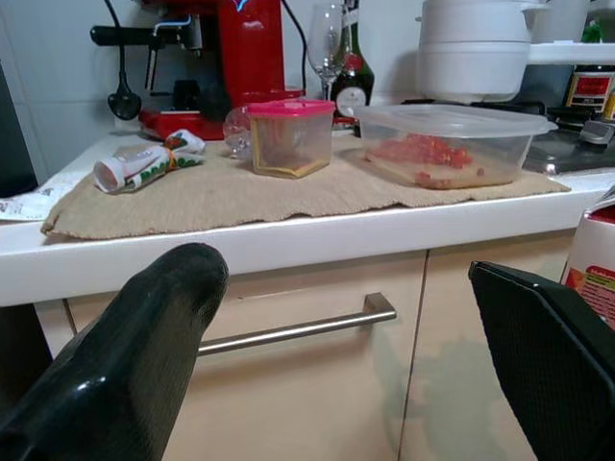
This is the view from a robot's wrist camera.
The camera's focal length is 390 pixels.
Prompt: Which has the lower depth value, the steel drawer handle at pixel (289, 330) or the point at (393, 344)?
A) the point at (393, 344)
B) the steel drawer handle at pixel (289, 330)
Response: B

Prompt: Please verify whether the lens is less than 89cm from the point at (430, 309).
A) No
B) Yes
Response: B

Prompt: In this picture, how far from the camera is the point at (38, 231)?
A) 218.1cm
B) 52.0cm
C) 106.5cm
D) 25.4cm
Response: D

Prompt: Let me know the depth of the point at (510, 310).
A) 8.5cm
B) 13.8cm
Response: A

